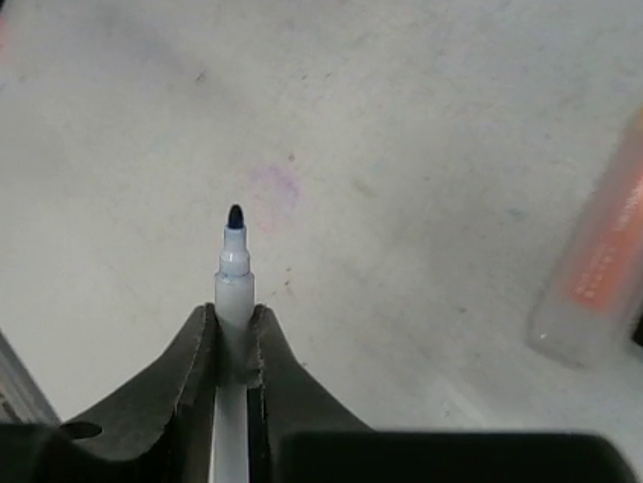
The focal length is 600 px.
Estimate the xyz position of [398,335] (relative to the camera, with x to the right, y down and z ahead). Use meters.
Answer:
(0.029, 0.037, 0.235)

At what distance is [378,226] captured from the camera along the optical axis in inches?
9.49

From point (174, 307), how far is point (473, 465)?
26.8 cm

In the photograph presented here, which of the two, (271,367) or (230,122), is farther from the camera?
(230,122)

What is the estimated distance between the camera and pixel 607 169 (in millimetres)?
203

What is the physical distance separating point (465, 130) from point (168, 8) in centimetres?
16.8

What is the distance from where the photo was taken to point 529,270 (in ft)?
0.70

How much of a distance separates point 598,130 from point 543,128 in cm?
1.7

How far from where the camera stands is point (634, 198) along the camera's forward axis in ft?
0.62

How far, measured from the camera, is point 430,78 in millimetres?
234

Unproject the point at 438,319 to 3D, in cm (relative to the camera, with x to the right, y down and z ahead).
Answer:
(4.3, 2.9, 22.8)

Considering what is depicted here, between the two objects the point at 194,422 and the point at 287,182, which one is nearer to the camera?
the point at 194,422

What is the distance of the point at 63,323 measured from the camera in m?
0.33

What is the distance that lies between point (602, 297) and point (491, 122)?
0.07m

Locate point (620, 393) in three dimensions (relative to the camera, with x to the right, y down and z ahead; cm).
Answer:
(9.6, 4.9, 19.9)

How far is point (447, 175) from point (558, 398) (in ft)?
0.28

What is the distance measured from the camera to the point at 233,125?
27.7 cm

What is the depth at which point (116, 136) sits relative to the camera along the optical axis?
31.3cm

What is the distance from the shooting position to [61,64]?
13.26 inches

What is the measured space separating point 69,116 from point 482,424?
27.0 cm

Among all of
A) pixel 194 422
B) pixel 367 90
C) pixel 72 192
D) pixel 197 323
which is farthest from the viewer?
pixel 72 192

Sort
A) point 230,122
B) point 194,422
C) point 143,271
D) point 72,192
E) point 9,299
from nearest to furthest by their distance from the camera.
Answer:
point 194,422, point 230,122, point 143,271, point 72,192, point 9,299

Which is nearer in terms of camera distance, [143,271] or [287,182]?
[287,182]
